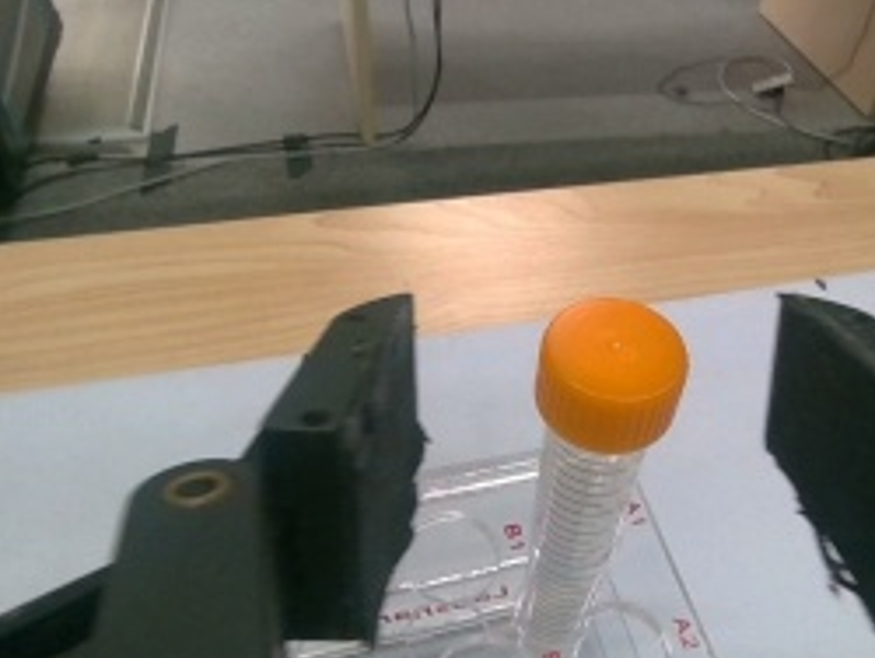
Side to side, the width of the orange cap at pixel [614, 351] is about 2.0 cm.
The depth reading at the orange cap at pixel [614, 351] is 10.4 cm.
